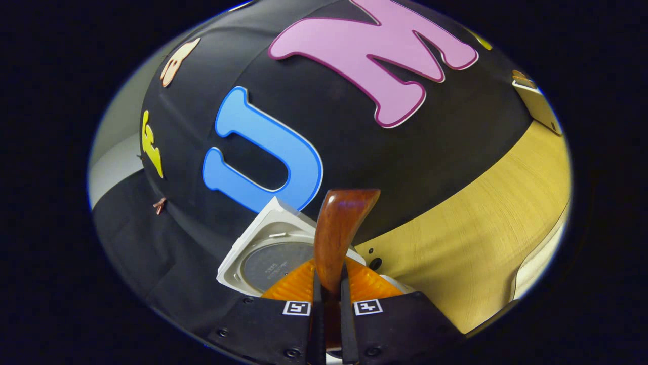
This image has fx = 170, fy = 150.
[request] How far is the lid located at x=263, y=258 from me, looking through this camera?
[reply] 21.0 cm
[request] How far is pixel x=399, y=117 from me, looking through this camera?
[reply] 22.6 cm
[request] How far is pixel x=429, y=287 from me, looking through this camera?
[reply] 25.2 cm
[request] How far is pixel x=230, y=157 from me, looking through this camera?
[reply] 30.0 cm
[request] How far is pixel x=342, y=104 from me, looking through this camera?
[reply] 22.4 cm
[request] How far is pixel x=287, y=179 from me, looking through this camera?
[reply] 32.1 cm
